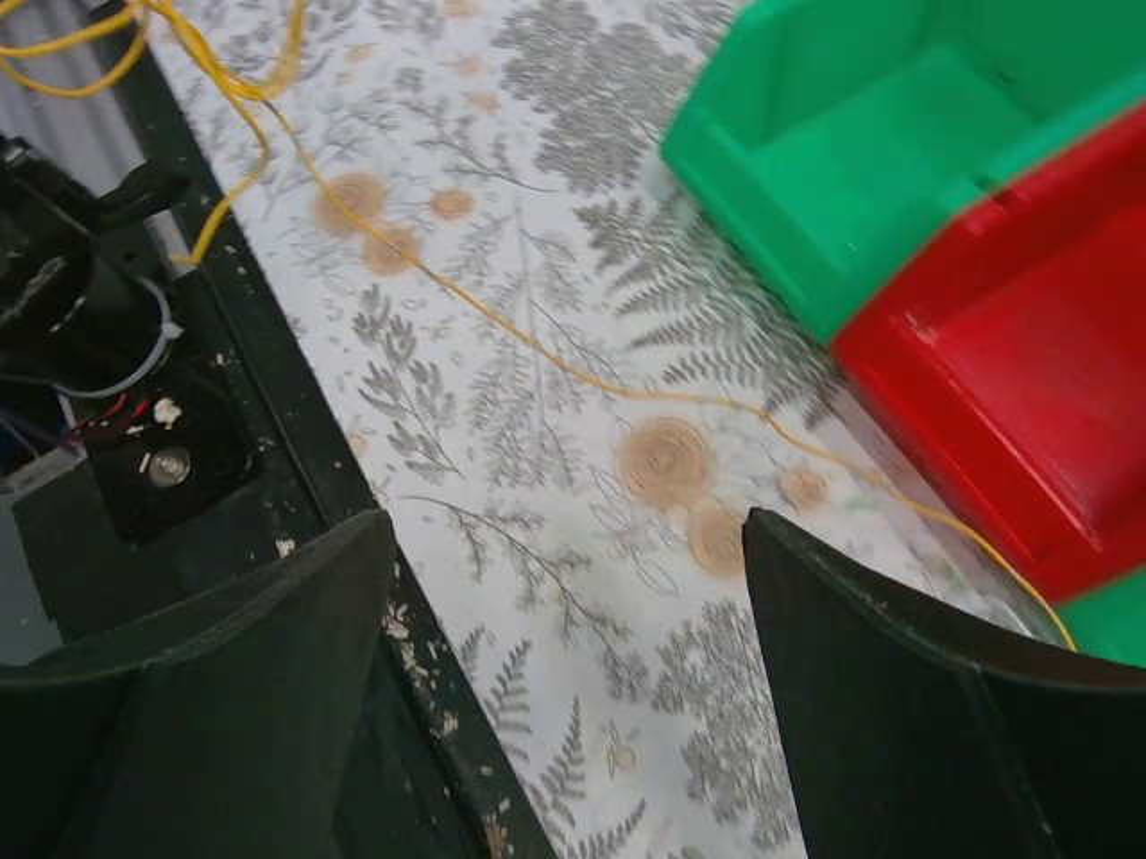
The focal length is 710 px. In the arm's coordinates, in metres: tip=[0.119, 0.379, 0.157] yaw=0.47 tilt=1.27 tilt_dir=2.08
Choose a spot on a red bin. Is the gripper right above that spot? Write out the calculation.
Red bin: pixel (996, 357)
Spot straight below the gripper: (615, 620)
Gap right in the picture ≈ 0.162 m
Gap up in the picture ≈ 0.103 m
Picture right, in the arm's axes = (cos(yaw), sin(yaw)) = (cos(0.47), sin(0.47)) = (0.892, 0.453)
Picture up, in the arm's axes = (-sin(yaw), cos(yaw)) = (-0.453, 0.892)
Move = gap right · picture right + gap up · picture up = 0.162 · (0.892, 0.453) + 0.103 · (-0.453, 0.892) = (0.098, 0.165) m
New position = tip + move = (0.119, 0.379) + (0.098, 0.165) = (0.217, 0.544) m
Length of the move = √(0.098² + 0.165²) = 0.192 m
Lined up (within 0.02 m)? 0.192 ≥ 0.02, so no
